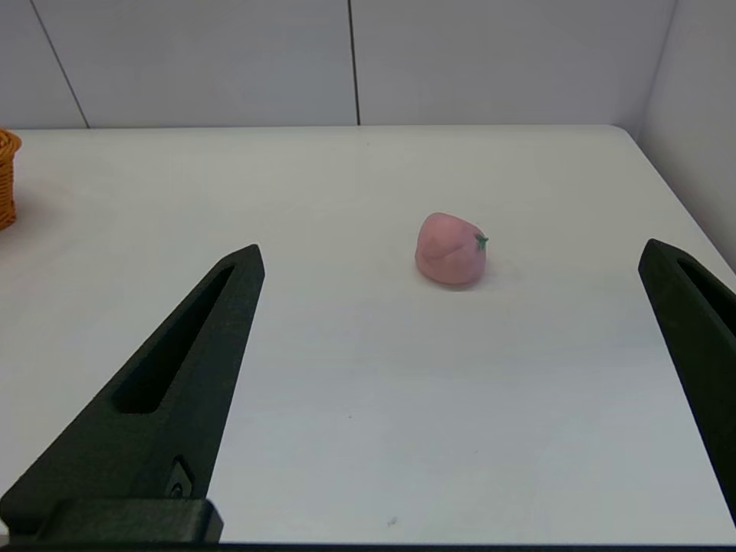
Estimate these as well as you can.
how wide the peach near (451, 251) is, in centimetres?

about 5.5 centimetres

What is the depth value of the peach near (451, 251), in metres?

about 0.375 metres

